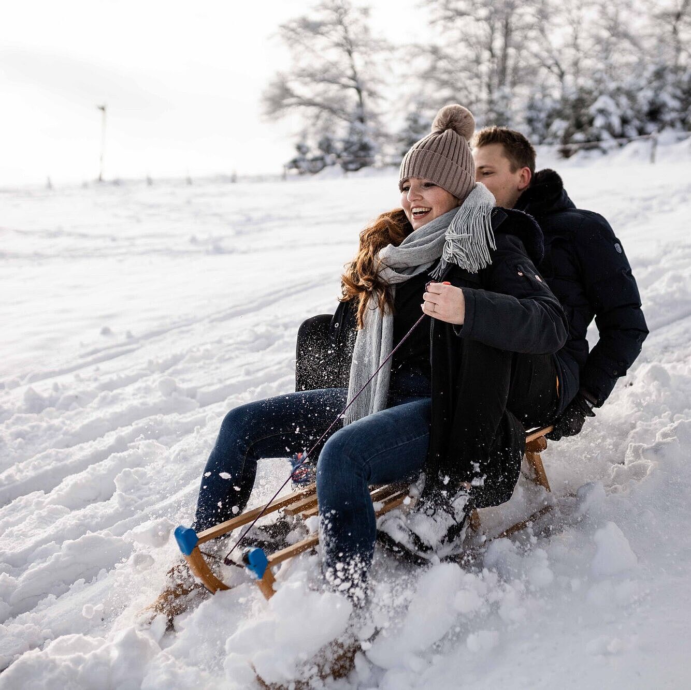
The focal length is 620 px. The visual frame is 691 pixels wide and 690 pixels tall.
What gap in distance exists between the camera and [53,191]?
1992cm

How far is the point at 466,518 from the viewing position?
223 cm

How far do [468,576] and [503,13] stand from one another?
27.8 meters

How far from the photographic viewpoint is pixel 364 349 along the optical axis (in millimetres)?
2330

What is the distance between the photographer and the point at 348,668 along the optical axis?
1828 millimetres

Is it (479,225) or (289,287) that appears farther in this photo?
(289,287)

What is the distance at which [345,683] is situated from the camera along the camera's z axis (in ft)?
5.94

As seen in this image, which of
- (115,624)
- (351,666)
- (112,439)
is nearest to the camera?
(351,666)

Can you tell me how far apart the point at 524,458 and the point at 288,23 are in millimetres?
28029

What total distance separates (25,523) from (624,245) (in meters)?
5.92

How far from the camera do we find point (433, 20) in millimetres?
26406

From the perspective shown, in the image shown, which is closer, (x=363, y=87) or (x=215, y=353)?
(x=215, y=353)

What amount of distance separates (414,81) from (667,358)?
25.7 metres

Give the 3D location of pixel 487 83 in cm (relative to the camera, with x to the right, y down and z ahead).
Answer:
(586, -1080, 2550)

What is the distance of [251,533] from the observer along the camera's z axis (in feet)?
7.63

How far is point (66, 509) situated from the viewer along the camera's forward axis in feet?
9.90

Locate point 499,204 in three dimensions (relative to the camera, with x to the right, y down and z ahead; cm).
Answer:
(72, -66, 291)

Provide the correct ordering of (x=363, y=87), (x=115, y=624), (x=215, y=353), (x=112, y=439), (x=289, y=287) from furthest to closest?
1. (x=363, y=87)
2. (x=289, y=287)
3. (x=215, y=353)
4. (x=112, y=439)
5. (x=115, y=624)

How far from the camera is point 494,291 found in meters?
2.02

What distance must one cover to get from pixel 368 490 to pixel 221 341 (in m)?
3.27

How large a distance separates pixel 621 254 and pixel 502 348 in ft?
3.58

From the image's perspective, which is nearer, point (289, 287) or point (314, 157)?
point (289, 287)

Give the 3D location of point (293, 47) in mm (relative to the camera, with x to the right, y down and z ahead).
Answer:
(-2293, -13094, 27266)
